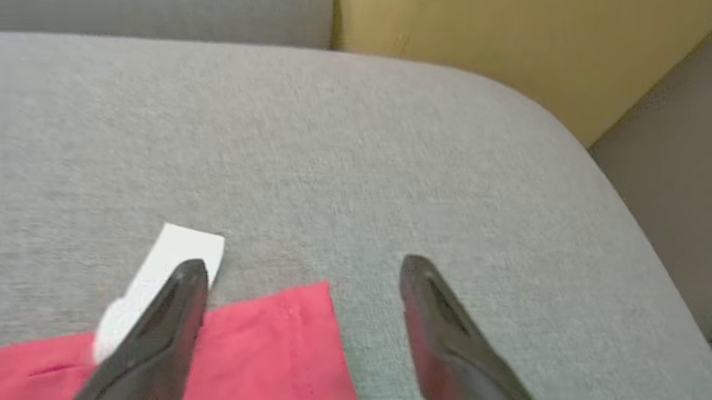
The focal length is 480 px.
How much more distant from the viewpoint is the spot at (604, 52) than the spot at (440, 202)? Use millimetres. 211
How much more distant from the viewpoint is the spot at (400, 50) than the spot at (262, 72)? Use millimetres. 156
How much more distant from the viewpoint is the spot at (332, 38) than the spot at (675, 360)? Use millimetres. 244
What is the depth value of the spot at (109, 283)? Use millimetres. 154
Using depth, how far is the spot at (604, 52) from the spot at (262, 72)? Use millimetres. 324
